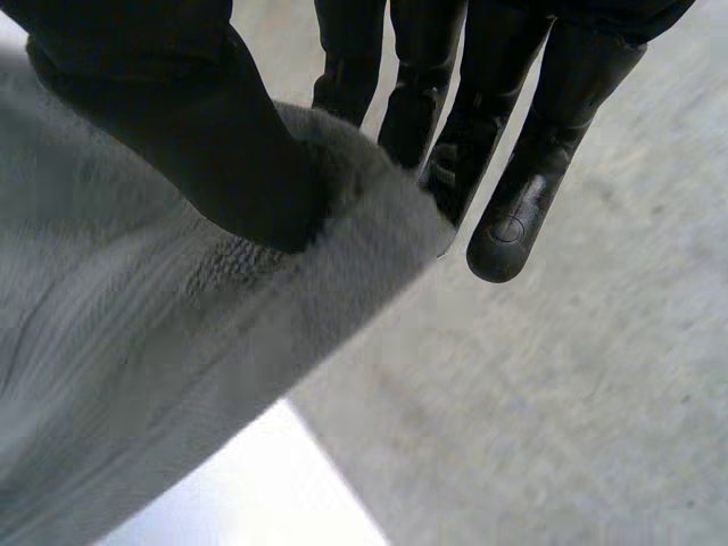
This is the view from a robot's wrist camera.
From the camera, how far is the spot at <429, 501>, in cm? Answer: 66.2
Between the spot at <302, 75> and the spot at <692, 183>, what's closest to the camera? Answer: spot at <692, 183>
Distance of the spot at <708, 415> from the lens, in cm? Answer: 56.5
